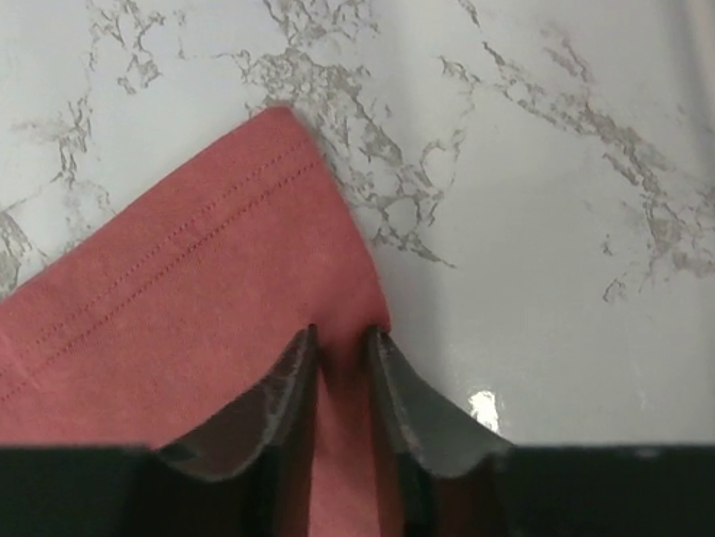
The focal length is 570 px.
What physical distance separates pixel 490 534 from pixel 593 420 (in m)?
0.13

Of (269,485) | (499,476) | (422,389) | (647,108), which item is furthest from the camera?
(647,108)

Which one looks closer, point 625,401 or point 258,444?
point 258,444

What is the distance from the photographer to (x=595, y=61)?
0.15m

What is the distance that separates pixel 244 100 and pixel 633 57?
0.344ft

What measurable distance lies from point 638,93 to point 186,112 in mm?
122

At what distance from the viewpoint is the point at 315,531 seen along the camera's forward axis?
0.15 meters

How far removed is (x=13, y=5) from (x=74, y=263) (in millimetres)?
77

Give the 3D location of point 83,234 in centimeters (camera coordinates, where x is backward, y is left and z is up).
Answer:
(-15.9, 7.8, 1.0)

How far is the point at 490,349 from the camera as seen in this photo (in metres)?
0.15

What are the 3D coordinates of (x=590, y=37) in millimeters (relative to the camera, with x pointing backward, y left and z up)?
(-150, -62, 61)

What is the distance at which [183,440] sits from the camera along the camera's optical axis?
3.16 inches

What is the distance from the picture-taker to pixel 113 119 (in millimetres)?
158

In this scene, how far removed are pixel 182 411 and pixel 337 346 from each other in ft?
0.15

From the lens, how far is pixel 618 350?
0.15 m

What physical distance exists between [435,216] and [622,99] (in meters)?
0.06

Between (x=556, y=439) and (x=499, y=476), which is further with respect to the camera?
(x=556, y=439)

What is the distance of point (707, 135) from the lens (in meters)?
0.15

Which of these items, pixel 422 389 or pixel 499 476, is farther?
pixel 422 389

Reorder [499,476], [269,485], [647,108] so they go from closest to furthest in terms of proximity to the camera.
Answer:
1. [499,476]
2. [269,485]
3. [647,108]

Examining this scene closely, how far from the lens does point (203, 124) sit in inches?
6.16

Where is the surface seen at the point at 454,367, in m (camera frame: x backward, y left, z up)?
(-0.154, -0.026, -0.027)

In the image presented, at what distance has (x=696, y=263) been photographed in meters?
0.15
